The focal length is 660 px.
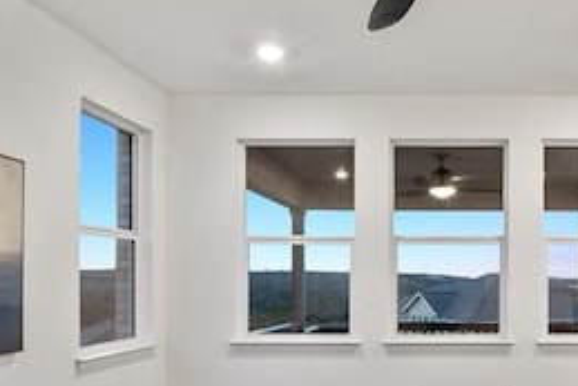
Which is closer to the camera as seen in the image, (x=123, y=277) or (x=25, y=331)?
(x=25, y=331)

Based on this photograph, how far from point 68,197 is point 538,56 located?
2.76 m

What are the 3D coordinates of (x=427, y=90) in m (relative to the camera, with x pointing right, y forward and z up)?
(0.99, 4.68, 0.72)

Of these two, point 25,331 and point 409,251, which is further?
point 409,251

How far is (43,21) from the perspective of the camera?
3.82 meters

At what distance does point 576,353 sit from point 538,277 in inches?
24.1

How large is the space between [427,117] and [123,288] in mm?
2385

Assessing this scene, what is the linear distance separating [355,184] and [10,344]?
2.43 meters

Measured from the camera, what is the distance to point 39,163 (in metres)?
3.70

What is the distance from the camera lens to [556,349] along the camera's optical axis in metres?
4.34

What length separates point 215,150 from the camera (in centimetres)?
508

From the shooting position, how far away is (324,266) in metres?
4.96

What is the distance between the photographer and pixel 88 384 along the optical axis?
3.95 meters

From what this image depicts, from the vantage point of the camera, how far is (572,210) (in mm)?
4704

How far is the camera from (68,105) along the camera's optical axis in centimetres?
399

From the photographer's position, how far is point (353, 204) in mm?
4850

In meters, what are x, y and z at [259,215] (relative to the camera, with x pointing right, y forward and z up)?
(-0.18, 5.11, -0.18)

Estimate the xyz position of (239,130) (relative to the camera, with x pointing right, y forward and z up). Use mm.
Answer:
(-306, 5051, 428)

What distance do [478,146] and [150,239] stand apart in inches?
94.8

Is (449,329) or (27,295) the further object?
(449,329)

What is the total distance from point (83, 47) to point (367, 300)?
2.33 metres
